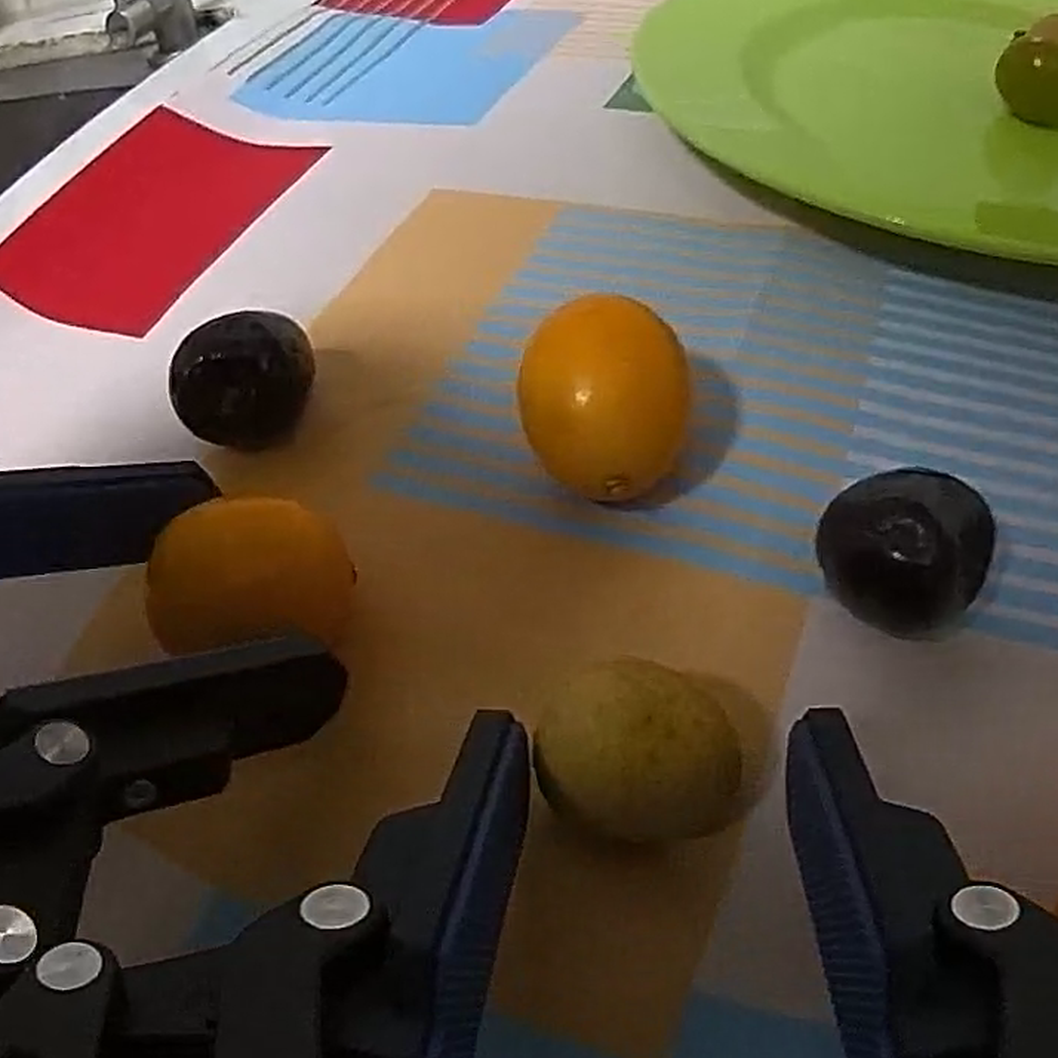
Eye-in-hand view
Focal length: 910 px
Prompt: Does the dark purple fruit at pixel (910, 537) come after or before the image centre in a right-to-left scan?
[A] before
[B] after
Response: A

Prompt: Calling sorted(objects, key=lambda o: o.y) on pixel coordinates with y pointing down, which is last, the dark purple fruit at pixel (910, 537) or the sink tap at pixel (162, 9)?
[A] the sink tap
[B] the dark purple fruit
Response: B

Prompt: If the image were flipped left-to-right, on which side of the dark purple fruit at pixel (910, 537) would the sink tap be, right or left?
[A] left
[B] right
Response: B

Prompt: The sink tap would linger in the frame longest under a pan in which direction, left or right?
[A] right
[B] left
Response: B

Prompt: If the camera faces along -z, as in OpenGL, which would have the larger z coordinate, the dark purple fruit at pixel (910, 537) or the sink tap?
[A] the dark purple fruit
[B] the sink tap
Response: A

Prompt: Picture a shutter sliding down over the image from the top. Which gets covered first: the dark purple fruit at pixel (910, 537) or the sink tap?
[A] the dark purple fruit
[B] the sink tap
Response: B

